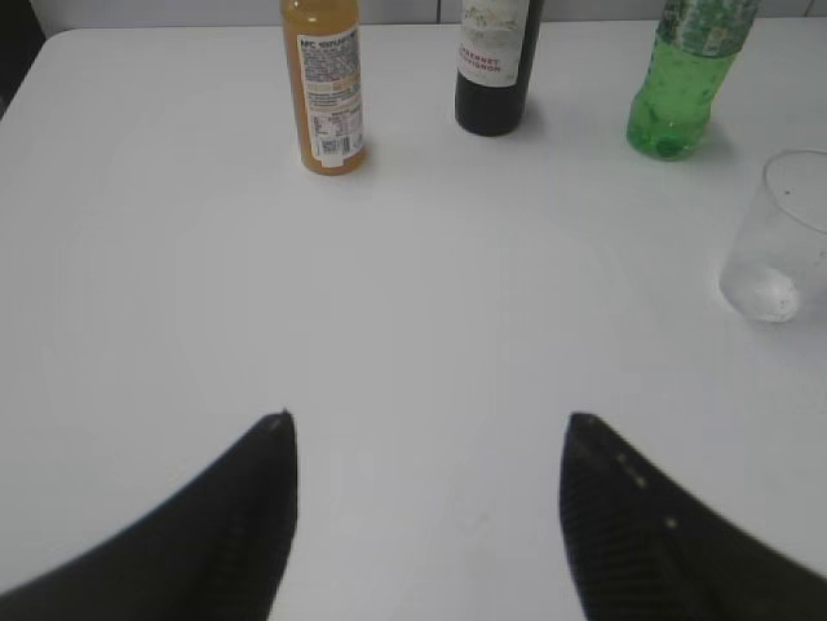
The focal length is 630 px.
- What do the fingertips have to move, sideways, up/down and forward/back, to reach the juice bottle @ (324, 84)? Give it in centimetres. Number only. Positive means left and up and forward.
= (6.8, 5.3, 36.4)
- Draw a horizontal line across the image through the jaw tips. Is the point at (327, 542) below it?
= yes
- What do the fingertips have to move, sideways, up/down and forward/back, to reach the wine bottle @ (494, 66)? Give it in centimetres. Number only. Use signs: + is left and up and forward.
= (-5.5, 6.4, 41.8)
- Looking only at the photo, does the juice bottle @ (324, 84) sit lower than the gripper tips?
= no
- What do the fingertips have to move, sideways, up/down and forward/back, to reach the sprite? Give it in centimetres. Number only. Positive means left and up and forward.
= (-18.9, 5.5, 39.8)
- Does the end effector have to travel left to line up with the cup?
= no
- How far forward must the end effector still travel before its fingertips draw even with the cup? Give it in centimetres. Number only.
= 26.8
